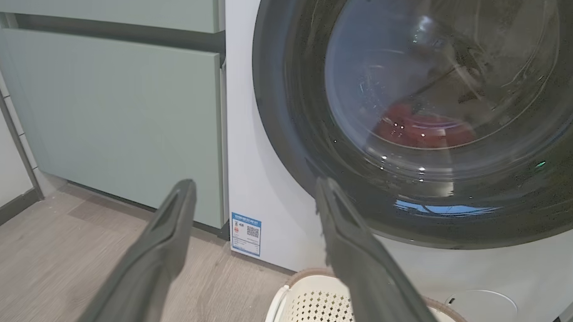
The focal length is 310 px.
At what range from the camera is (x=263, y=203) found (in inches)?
22.98

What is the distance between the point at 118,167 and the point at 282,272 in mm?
442

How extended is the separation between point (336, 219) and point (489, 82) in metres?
0.398

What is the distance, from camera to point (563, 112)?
0.369 meters

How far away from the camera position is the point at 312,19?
37.9cm

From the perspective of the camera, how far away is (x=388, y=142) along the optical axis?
0.470 m

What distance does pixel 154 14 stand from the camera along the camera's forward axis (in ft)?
1.454

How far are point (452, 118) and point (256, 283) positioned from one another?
1.623ft

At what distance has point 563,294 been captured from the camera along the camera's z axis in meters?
0.487

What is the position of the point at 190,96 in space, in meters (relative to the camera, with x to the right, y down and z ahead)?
(-0.163, -0.109, 0.509)

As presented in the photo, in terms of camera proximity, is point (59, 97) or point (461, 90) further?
point (59, 97)

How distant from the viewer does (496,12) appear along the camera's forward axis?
343 mm

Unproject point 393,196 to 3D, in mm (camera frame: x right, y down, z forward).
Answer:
(155, 51, 461)

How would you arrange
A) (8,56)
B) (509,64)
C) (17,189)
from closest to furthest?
(509,64), (8,56), (17,189)

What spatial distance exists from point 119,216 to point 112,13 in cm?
57.5

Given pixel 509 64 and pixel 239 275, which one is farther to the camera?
pixel 239 275

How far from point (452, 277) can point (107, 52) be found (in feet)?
2.333

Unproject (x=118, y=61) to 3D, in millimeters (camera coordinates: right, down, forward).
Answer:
(-298, -177, 518)

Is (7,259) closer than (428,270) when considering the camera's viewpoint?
No

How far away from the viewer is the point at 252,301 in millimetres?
633

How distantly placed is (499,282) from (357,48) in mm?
436

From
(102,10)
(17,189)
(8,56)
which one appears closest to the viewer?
(102,10)

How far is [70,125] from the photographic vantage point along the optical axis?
0.662m
